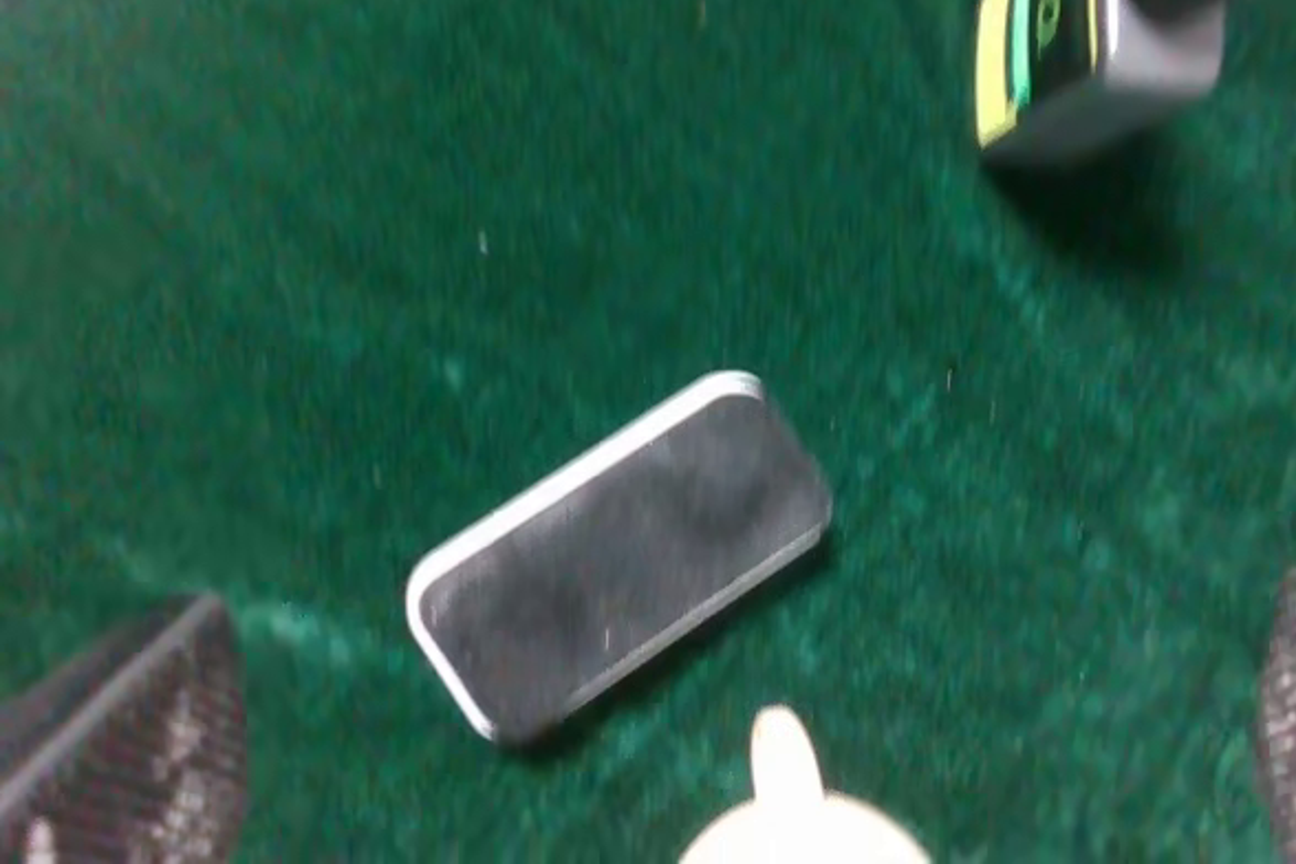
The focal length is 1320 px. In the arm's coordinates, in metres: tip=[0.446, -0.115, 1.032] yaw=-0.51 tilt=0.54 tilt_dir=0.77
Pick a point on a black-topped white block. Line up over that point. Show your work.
Black-topped white block: pixel (618, 556)
Spot straight below the gripper: (558, 561)
Offset right in the image ≈ 0.019 m
Offset up in the image ≈ 0.001 m
Image right, in the arm's axes = (cos(yaw), sin(yaw)) = (cos(-0.51), sin(-0.51)) = (0.873, -0.488)
Image up, in the arm's axes = (-sin(yaw), cos(yaw)) = (0.488, 0.873)
Move = offset right × image right + offset up × image up = 0.019 × (0.873, -0.488) + 0.001 × (0.488, 0.873) = (0.017, -0.008) m
Target = tip + move = (0.446, -0.115) + (0.017, -0.008) = (0.463, -0.123) m
Length of the move = √(0.017² + (-0.008)²) = 0.019 m
Lined up before moving (within 0.02 m)? 0.019 < 0.02, so yes
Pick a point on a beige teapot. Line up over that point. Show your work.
Beige teapot: pixel (781, 812)
Spot straight below the gripper: (558, 561)
Offset right in the image ≈ 0.063 m
Offset up in the image ≈ -0.070 m
Image right, in the arm's axes = (cos(yaw), sin(yaw)) = (cos(-0.51), sin(-0.51)) = (0.873, -0.488)
Image up, in the arm's axes = (-sin(yaw), cos(yaw)) = (0.488, 0.873)
Move = offset right × image right + offset up × image up = 0.063 × (0.873, -0.488) + (-0.070) × (0.488, 0.873) = (0.021, -0.092) m
Target = tip + move = (0.446, -0.115) + (0.021, -0.092) = (0.467, -0.207) m
Length of the move = √(0.021² + (-0.092)²) = 0.094 m
Lined up before moving (within 0.02 m)? 0.094 ≥ 0.02, so no
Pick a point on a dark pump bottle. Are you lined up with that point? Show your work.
Dark pump bottle: pixel (1100, 14)
Spot straight below the gripper: (558, 561)
Offset right in the image ≈ 0.146 m
Offset up in the image ≈ 0.151 m
Image right, in the arm's axes = (cos(yaw), sin(yaw)) = (cos(-0.51), sin(-0.51)) = (0.873, -0.488)
Image up, in the arm's axes = (-sin(yaw), cos(yaw)) = (0.488, 0.873)
Move = offset right × image right + offset up × image up = 0.146 × (0.873, -0.488) + 0.151 × (0.488, 0.873) = (0.201, 0.061) m
Target = tip + move = (0.446, -0.115) + (0.201, 0.061) = (0.647, -0.054) m
Length of the move = √(0.201² + 0.061²) = 0.210 m
Lined up (within 0.02 m)? 0.210 ≥ 0.02, so no
